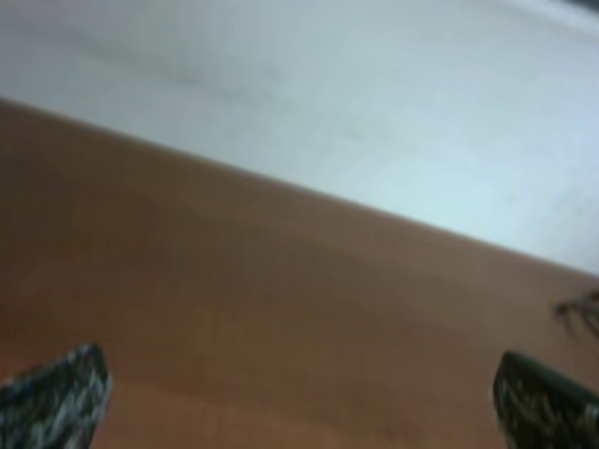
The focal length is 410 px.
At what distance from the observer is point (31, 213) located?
47.6cm

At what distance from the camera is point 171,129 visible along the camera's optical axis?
67.2 cm

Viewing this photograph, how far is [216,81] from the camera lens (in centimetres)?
62.5

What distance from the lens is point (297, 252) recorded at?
568 mm

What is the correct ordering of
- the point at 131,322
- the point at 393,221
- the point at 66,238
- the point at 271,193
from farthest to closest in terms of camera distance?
1. the point at 393,221
2. the point at 271,193
3. the point at 66,238
4. the point at 131,322

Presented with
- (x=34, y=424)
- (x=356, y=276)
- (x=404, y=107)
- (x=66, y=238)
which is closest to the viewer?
(x=34, y=424)

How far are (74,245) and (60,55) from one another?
13.40 inches

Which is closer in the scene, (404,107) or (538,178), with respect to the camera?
(404,107)

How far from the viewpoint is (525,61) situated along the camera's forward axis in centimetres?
58.0

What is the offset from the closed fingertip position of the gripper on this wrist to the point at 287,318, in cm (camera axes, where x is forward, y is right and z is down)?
(36.8, -1.5, 7.4)

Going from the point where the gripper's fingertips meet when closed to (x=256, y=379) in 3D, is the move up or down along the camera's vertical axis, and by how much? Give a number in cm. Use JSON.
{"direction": "down", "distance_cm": 11.5}

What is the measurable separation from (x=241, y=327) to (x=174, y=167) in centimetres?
32.6

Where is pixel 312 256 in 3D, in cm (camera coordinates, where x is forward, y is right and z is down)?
(57.1, 1.9, 4.5)

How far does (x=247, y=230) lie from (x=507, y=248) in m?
0.512

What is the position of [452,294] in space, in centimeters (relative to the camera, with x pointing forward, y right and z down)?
(59.6, 22.7, 10.5)

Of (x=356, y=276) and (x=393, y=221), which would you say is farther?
(x=393, y=221)

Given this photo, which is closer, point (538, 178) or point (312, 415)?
point (312, 415)

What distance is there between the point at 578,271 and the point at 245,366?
28.49 inches

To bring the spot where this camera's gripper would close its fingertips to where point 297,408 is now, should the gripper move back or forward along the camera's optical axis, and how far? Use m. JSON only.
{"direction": "forward", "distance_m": 0.281}

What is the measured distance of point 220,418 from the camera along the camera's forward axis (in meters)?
0.347

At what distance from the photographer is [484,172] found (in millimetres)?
681

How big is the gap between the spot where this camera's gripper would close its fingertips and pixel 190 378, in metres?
0.310

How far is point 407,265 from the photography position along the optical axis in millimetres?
624

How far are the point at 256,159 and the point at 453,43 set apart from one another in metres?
0.351

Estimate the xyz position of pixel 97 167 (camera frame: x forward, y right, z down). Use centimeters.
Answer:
(58.9, -29.1, -8.2)

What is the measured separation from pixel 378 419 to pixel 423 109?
17.91 inches

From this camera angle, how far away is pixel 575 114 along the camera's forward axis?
617 mm
